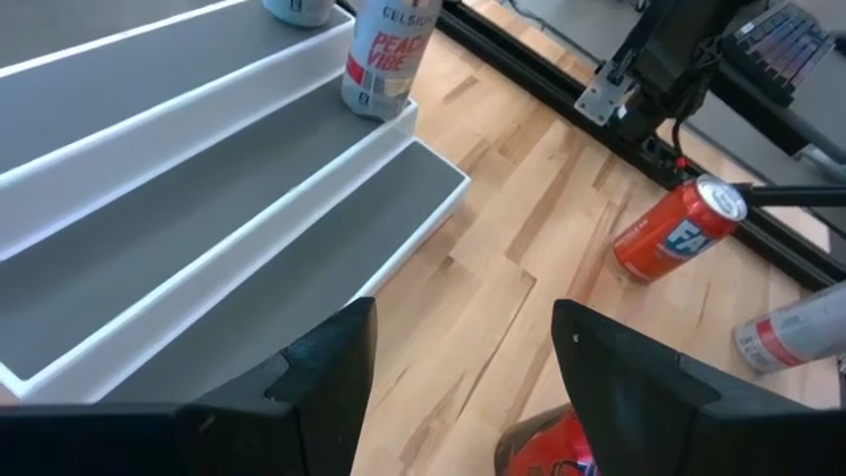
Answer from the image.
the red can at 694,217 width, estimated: 6.4 centimeters
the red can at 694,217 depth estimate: 39.8 centimeters
